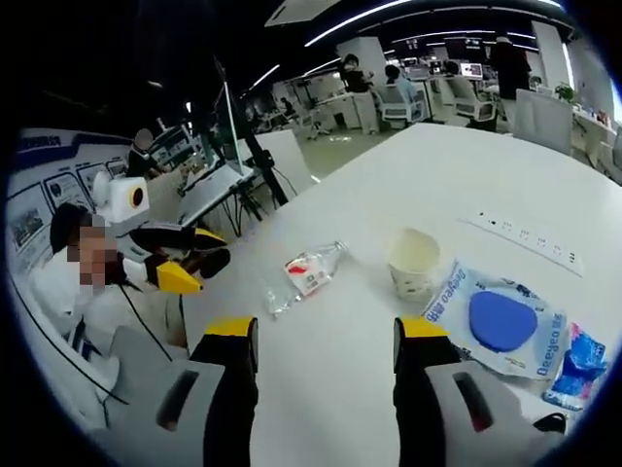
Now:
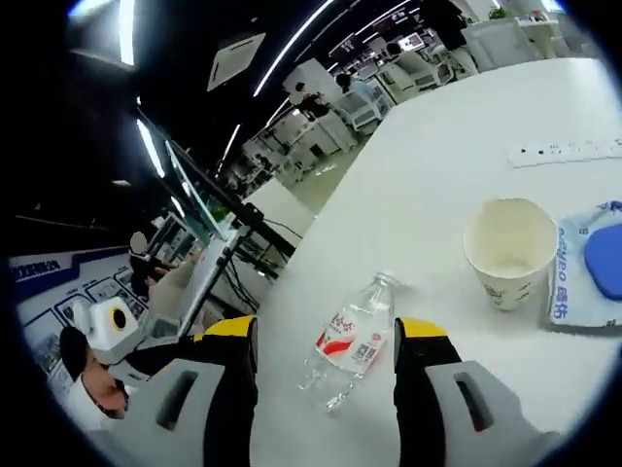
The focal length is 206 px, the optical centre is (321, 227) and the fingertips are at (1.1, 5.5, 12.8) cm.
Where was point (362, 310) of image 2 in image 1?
[319, 257]
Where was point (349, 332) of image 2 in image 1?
[307, 263]
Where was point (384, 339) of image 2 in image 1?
[326, 280]
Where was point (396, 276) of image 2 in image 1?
[348, 247]
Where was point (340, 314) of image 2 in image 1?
[306, 253]
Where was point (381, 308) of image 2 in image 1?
[330, 261]
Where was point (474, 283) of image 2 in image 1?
[388, 270]
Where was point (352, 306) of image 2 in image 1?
[314, 251]
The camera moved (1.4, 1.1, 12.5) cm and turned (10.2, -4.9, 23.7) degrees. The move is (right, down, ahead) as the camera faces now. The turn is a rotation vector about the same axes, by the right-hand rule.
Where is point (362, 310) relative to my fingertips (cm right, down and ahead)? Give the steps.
In image 1: (319, 257)
Lens distortion: too large to triangulate
Depth by eye ≈ 18.2 cm
Right of the camera ≈ 4.0 cm
Down from the camera ≈ 8.0 cm
Offset = (right, down, depth) − fingertips = (4.0, 8.0, 18.2) − (1.1, 5.5, 12.8) = (2.9, 2.5, 5.4) cm
Between the fingers? no
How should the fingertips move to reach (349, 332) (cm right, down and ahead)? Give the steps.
In image 1: (307, 263)
Lens distortion: too large to triangulate
Depth by eye ≈ 16.9 cm
Right of the camera ≈ 2.5 cm
Down from the camera ≈ 9.6 cm
Offset = (right, down, depth) − fingertips = (2.5, 9.6, 16.9) − (1.1, 5.5, 12.8) = (1.4, 4.1, 4.1) cm
Between the fingers? no
